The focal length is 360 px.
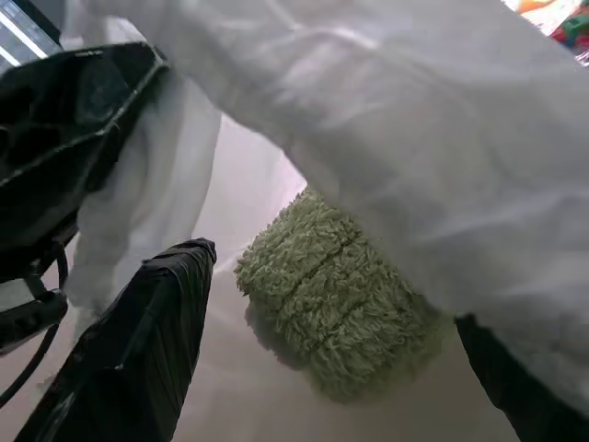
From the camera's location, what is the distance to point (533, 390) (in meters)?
0.062

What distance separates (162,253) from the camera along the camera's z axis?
85mm

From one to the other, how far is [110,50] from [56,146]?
0.069 feet

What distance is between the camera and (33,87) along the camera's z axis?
0.206 ft

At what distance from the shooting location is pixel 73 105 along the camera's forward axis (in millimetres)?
66

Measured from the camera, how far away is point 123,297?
0.223 feet

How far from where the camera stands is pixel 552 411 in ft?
0.193

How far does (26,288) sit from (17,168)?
0.033 m

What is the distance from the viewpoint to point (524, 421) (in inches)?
2.56

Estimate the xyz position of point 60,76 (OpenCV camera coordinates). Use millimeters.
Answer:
(-41, -26, 64)

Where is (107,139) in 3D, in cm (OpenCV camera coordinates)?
(-3.5, -1.6, 6.8)

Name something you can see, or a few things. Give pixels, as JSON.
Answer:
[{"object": "towel", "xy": [336, 295]}]

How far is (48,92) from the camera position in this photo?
0.064 meters
